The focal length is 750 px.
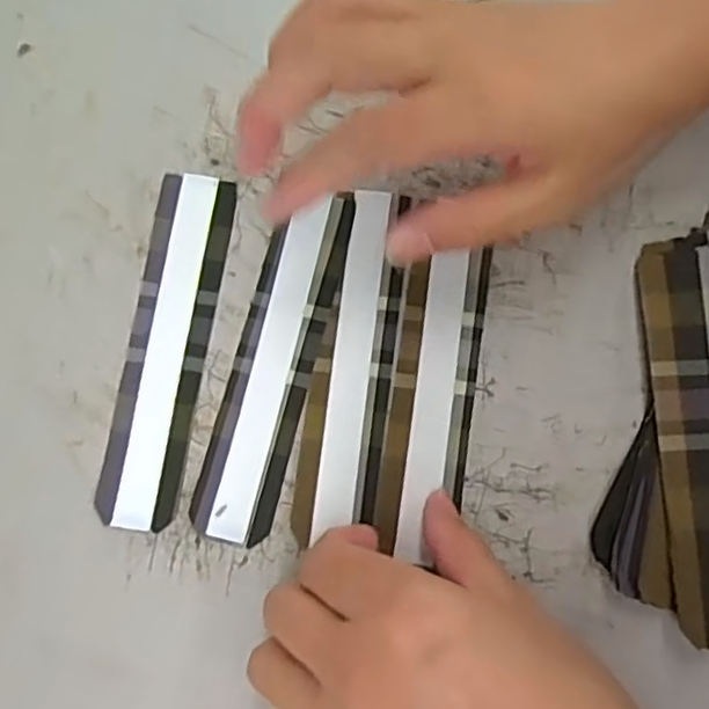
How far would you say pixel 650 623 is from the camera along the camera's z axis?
0.276 meters

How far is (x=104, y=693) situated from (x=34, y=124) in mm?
231

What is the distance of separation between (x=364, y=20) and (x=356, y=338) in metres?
0.119

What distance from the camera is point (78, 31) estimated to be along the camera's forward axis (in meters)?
0.328

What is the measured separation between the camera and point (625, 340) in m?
0.293

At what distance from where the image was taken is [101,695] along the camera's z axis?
0.278 metres

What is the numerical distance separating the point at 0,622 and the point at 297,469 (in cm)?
12.4

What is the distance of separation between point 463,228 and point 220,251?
110mm

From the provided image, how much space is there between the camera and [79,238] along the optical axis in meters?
0.310

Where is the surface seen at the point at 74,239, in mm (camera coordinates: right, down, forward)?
(-115, -48, 310)

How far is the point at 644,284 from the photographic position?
0.943 ft

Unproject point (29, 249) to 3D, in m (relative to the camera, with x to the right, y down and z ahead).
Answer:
(-0.134, -0.043, 0.311)

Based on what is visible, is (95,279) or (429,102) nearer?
(429,102)

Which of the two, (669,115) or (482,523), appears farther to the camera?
(482,523)

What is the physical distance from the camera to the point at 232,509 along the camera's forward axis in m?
0.287

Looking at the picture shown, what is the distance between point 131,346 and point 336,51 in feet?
0.470

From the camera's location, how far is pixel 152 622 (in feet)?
0.927

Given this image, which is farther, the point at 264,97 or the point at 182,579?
the point at 182,579

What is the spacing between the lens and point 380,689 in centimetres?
20.7

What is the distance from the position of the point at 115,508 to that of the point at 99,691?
6.6 cm

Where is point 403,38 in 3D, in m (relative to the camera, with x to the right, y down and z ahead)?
(0.015, -0.095, 0.227)
